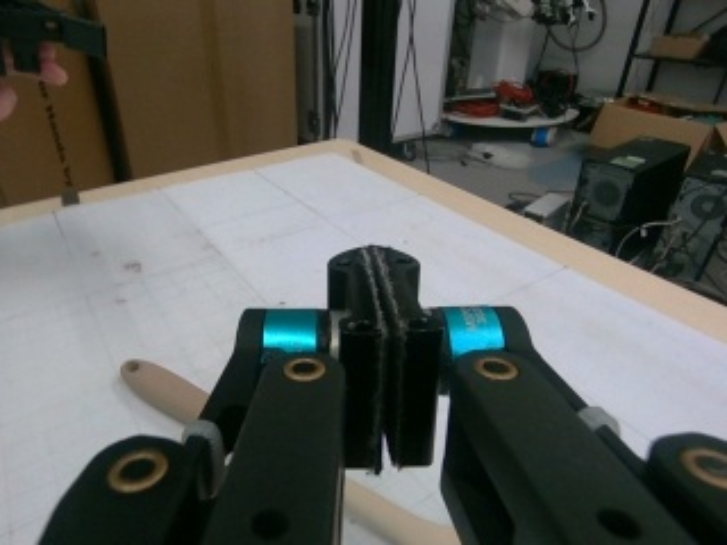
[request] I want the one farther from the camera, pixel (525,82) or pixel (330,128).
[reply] Pixel (525,82).
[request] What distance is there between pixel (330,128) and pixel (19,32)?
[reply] 127 centimetres.
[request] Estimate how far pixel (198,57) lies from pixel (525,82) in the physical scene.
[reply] 227 centimetres.
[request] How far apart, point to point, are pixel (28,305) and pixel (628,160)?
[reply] 173 centimetres.
